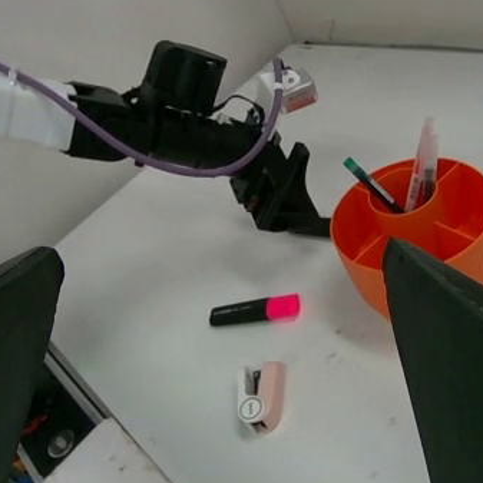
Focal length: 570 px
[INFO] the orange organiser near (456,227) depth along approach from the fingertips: 21 cm.
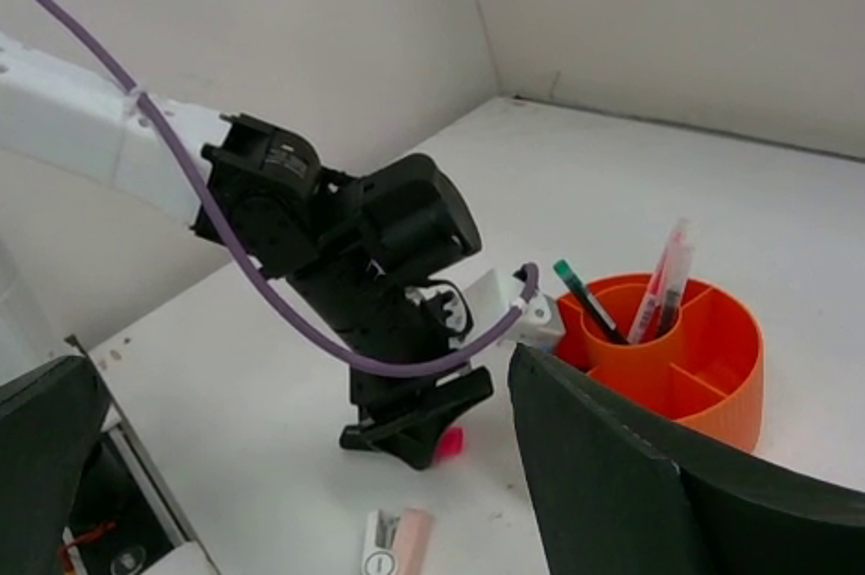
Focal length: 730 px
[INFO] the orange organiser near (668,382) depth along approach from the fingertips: 16 cm.
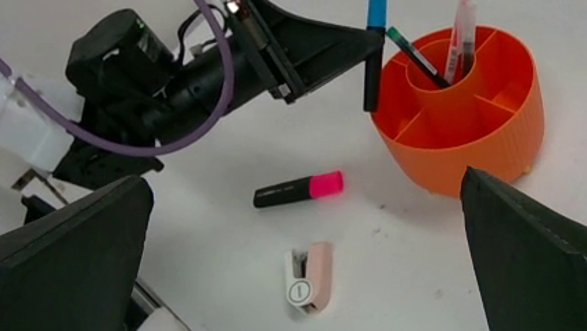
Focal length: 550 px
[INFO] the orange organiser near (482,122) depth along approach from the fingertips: 21 cm.
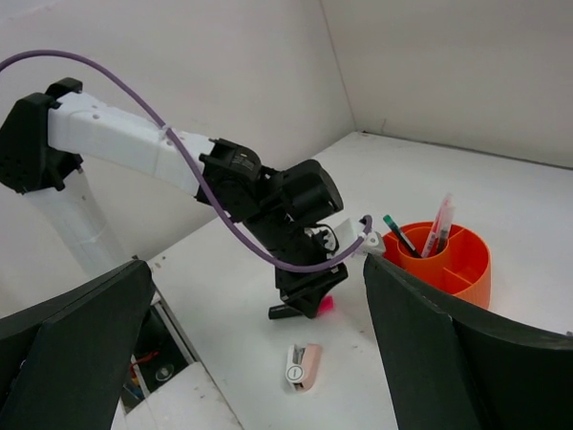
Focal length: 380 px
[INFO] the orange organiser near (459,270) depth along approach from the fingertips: 17 cm.
